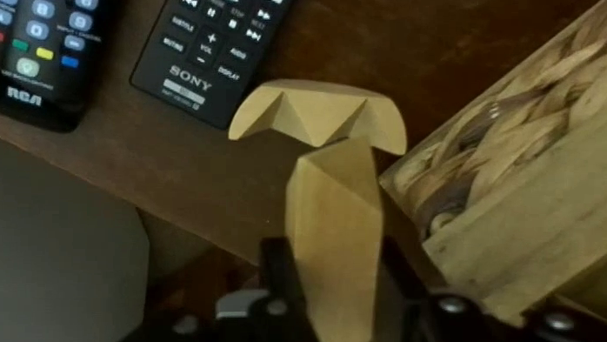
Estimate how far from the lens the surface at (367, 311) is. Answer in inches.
6.9 in
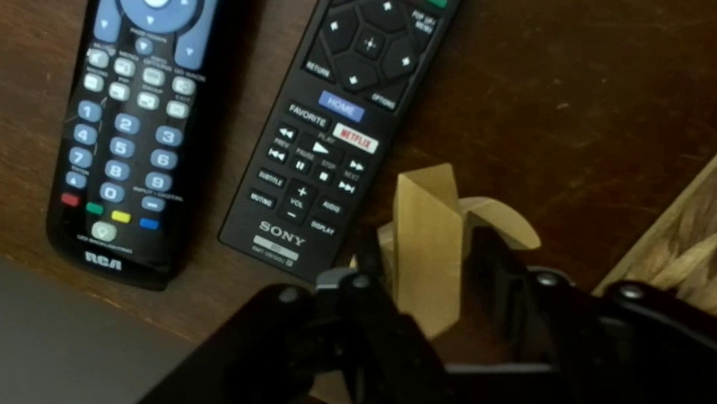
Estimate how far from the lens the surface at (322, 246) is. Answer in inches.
7.4 in
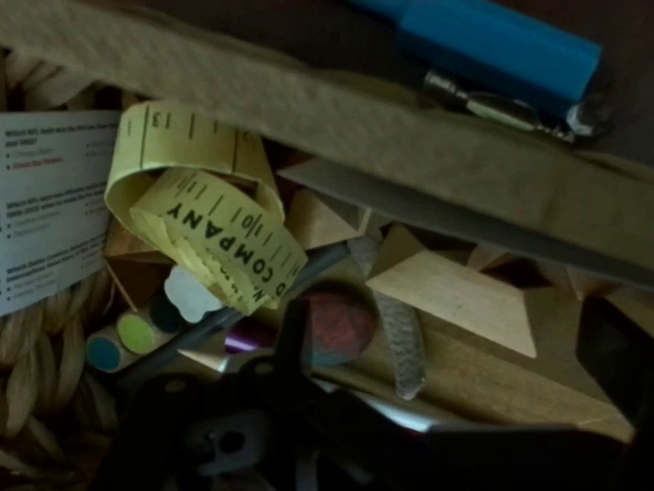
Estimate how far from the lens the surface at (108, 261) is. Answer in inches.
7.4 in
